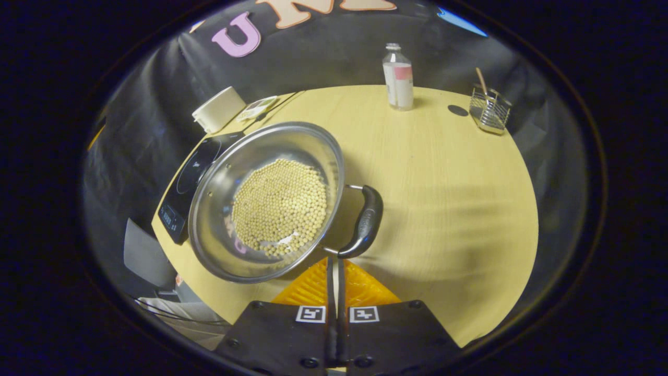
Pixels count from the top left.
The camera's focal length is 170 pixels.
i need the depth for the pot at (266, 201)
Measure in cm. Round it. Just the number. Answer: 25
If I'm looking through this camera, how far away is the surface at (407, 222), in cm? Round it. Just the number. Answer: 20
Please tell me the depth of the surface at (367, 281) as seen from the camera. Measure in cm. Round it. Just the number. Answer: 10
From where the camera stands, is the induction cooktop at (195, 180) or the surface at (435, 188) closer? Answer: surface at (435, 188)
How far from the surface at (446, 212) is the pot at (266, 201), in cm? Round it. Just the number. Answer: 28
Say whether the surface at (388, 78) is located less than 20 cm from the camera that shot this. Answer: Nope
